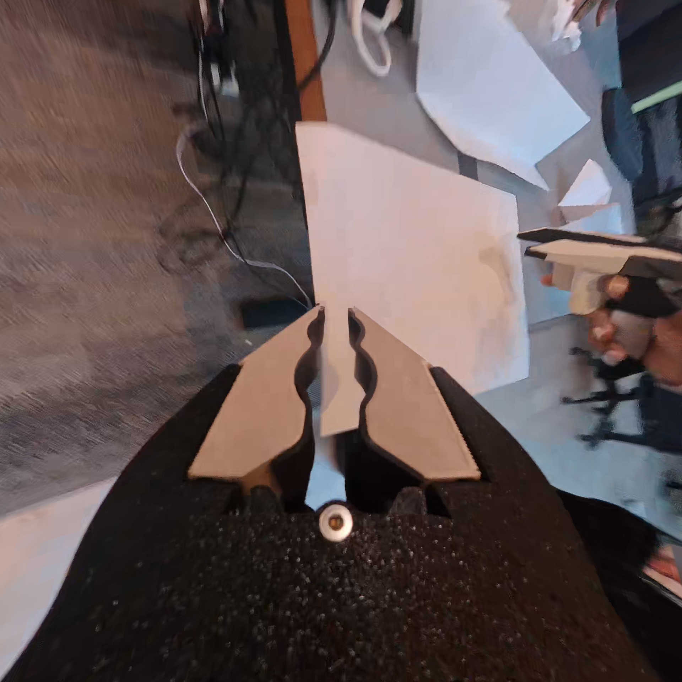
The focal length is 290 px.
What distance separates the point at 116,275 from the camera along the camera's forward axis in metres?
0.673

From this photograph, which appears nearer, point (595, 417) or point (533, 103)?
point (533, 103)

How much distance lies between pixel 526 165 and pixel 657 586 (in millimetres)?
418

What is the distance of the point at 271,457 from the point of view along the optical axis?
67mm

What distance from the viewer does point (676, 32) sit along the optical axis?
54.7cm

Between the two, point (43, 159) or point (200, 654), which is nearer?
point (200, 654)

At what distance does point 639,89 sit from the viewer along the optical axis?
0.618 metres

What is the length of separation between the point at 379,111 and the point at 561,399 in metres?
2.366

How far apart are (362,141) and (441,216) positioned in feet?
0.314

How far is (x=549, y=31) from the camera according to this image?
39.8 centimetres

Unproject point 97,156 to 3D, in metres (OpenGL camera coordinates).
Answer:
(-0.562, 0.426, -0.659)

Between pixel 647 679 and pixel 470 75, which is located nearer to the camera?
pixel 647 679

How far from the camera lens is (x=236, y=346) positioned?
817 millimetres

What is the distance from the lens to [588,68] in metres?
0.482

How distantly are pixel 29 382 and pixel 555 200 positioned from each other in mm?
996

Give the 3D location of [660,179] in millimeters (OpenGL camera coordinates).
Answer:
(1631, 827, -1462)

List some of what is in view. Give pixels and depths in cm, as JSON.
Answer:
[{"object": "grey table", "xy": [551, 433], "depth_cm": 187.6}]

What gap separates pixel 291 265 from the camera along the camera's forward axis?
0.915 metres
